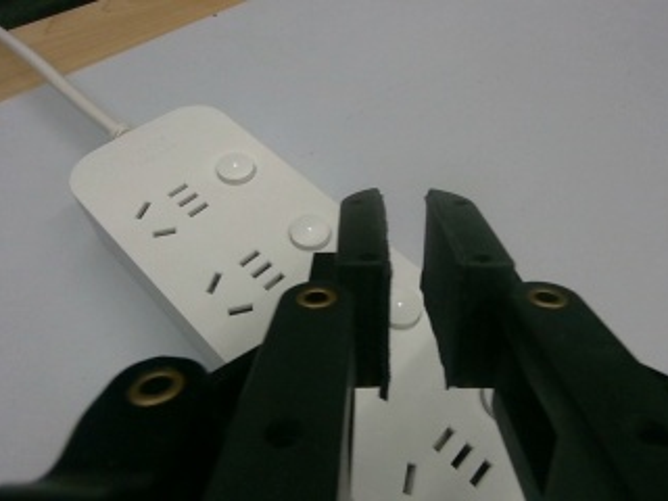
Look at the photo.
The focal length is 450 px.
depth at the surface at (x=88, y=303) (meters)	0.185
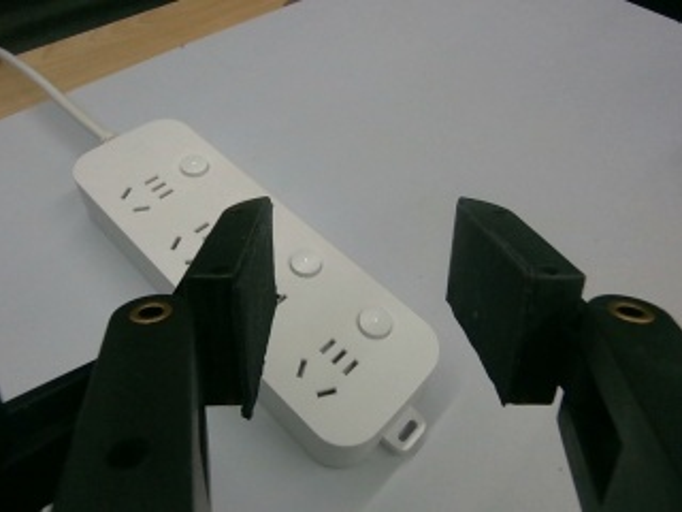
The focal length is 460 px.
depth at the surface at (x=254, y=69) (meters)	0.354
